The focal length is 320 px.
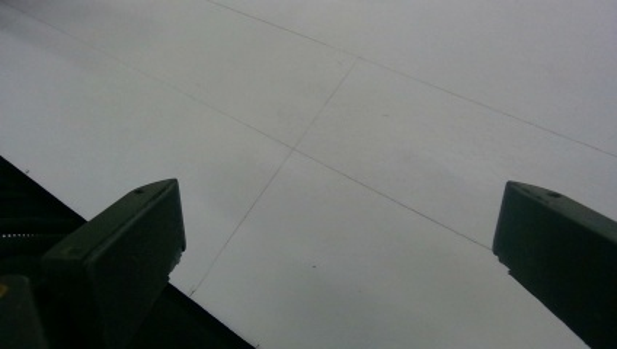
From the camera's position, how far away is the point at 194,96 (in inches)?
9.36

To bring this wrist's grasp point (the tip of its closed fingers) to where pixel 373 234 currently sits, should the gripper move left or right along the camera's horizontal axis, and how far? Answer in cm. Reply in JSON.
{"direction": "right", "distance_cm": 2.9}

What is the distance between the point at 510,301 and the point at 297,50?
0.218 metres

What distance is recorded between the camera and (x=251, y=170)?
20.8 cm

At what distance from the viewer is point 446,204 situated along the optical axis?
0.188 meters

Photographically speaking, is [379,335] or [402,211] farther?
[402,211]

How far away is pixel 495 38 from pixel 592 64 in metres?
0.066

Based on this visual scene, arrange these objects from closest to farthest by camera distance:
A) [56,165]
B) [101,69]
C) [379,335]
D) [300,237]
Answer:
1. [379,335]
2. [300,237]
3. [56,165]
4. [101,69]

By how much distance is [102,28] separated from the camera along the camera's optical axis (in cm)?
27.9

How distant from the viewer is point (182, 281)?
18.1cm

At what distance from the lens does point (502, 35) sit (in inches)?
9.42

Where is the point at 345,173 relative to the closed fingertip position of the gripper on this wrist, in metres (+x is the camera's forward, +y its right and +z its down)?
(0.089, 0.015, -0.009)

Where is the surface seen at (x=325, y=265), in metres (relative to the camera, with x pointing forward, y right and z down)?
(0.179, 0.010, 0.051)

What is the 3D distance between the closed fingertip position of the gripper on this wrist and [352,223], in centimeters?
8.0

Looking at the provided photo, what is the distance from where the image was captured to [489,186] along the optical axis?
0.625 feet

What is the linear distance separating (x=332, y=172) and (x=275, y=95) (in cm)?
7.5

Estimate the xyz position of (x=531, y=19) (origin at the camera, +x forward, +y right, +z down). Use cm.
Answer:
(24.4, 17.5, -12.1)

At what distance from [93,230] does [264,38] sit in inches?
8.96

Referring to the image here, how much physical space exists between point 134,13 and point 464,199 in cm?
31.3

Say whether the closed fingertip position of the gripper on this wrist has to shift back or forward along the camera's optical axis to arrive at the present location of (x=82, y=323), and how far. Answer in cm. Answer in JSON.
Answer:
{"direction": "back", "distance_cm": 5.3}

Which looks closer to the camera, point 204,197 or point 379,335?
point 379,335

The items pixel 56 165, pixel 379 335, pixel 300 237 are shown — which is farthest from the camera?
pixel 56 165

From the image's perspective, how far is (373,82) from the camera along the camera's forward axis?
23.0 cm

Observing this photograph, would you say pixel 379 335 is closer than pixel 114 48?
Yes

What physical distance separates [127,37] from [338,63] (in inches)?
7.30

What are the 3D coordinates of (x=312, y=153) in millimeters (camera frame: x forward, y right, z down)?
(210, 3, -14)

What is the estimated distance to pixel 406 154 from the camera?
0.204m
